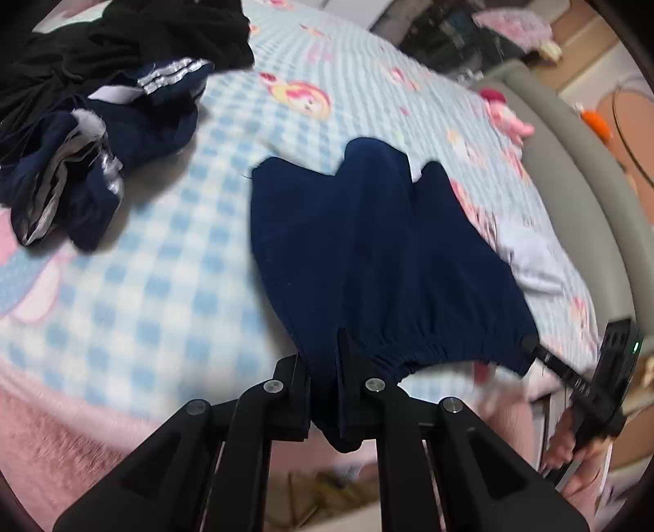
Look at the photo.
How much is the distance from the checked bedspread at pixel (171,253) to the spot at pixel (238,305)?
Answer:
about 5.6 centimeters
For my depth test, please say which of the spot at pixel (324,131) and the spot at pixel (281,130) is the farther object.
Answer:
the spot at pixel (324,131)
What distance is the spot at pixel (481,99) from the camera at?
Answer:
about 72.0 centimeters
